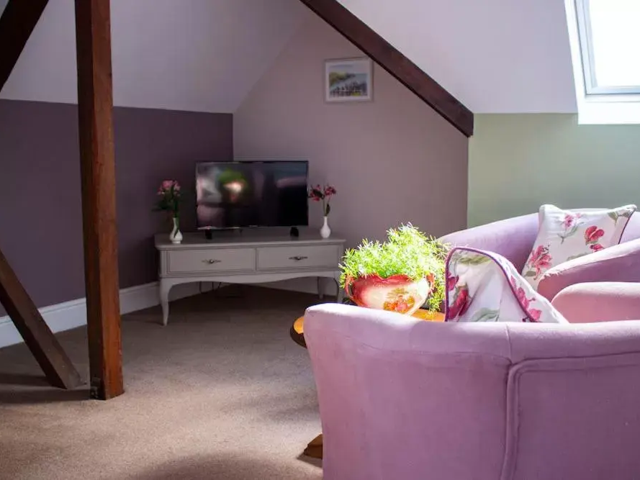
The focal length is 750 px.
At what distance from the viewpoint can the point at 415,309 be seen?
2.67 meters

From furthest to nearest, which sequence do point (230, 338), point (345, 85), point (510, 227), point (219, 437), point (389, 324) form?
point (345, 85) → point (230, 338) → point (510, 227) → point (219, 437) → point (389, 324)

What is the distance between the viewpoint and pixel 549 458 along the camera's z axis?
5.57 feet

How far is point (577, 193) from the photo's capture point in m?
4.18

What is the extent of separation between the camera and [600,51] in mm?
4211

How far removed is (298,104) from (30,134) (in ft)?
6.84

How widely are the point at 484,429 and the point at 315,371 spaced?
1.91 ft

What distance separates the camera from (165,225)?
18.9ft

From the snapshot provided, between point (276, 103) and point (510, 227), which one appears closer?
point (510, 227)

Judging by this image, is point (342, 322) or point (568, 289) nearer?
point (342, 322)

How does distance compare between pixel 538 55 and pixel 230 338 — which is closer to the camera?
pixel 538 55

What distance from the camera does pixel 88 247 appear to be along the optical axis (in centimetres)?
362

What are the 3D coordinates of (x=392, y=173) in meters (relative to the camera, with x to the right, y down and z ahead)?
(0.54, -0.49, 5.60)

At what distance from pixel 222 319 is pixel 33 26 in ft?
7.47

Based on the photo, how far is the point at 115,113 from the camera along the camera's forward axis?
5.23 meters

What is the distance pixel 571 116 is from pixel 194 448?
8.77ft

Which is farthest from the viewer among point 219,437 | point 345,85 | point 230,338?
point 345,85

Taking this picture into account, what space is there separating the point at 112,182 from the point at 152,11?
1.55 m

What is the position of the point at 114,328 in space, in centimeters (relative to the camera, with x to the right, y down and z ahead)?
(-101, 43, 371)

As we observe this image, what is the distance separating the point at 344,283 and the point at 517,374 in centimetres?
114

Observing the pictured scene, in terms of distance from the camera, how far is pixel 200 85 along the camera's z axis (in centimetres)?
569

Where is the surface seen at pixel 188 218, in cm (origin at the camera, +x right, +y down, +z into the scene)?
(-103, -17, 593)

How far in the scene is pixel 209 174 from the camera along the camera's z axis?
5433 mm
